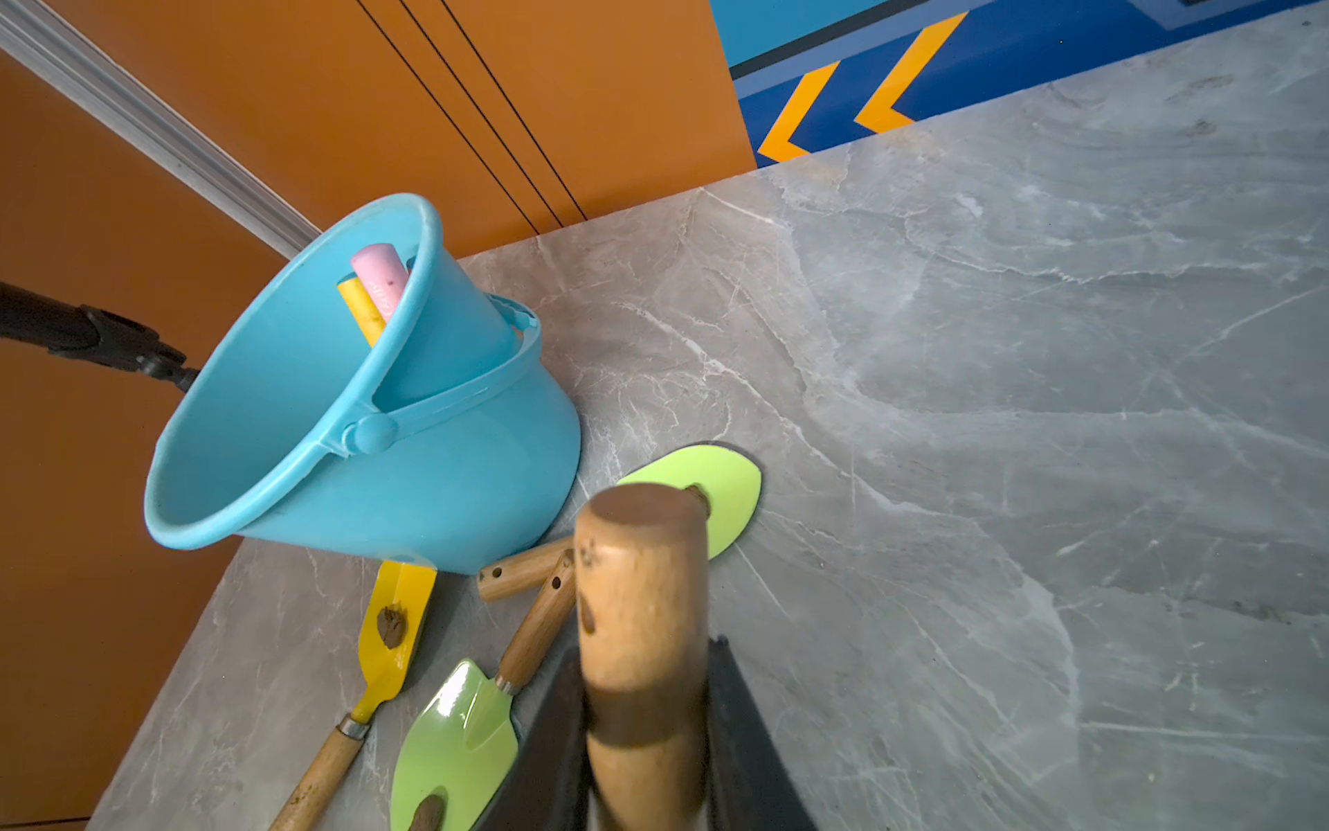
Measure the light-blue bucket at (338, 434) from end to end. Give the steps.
Actual size ≈ 22.8 cm
Opposite edges: (240, 317), (479, 569)
Size in the image = √((479 - 240)² + (569 - 317)²) = 347 px
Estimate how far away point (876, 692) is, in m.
0.212
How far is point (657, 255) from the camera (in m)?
0.434
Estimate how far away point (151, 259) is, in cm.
52.7
